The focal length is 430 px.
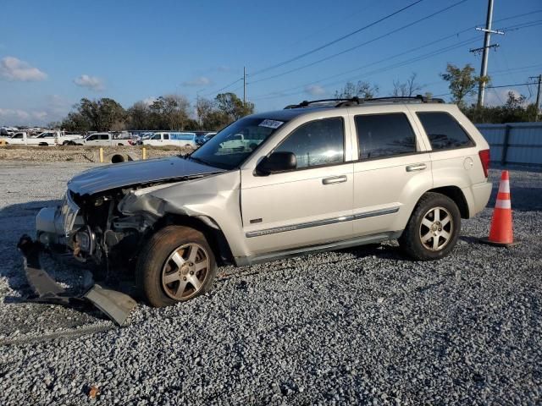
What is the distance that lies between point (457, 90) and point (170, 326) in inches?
1427

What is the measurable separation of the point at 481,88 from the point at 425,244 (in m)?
33.1

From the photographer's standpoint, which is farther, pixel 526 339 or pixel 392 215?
pixel 392 215

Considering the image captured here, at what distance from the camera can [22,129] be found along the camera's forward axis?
2621 inches

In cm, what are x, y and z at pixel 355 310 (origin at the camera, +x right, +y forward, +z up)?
(75, 384, -96)

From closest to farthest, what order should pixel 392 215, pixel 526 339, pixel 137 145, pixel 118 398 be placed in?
1. pixel 118 398
2. pixel 526 339
3. pixel 392 215
4. pixel 137 145

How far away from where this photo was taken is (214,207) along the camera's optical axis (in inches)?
157

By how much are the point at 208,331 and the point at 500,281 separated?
316cm

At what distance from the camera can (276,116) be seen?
483 centimetres

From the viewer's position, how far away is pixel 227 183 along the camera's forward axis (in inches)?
160

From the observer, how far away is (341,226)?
4598 millimetres

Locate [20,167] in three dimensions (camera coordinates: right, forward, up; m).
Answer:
(-11.29, 19.42, 1.62)

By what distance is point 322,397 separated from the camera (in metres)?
2.64

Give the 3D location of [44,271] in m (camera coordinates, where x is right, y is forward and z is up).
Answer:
(-2.27, 4.32, -0.69)

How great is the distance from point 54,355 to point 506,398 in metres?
3.04

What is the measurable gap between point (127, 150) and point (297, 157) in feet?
102

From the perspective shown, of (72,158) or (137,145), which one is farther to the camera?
(137,145)

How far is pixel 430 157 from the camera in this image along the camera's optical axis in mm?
5023

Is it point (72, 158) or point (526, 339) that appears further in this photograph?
point (72, 158)

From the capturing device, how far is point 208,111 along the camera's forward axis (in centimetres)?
7850

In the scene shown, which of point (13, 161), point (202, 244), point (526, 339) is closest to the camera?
point (526, 339)

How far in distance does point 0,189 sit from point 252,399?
10.8 meters

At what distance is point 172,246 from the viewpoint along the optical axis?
3.86 m
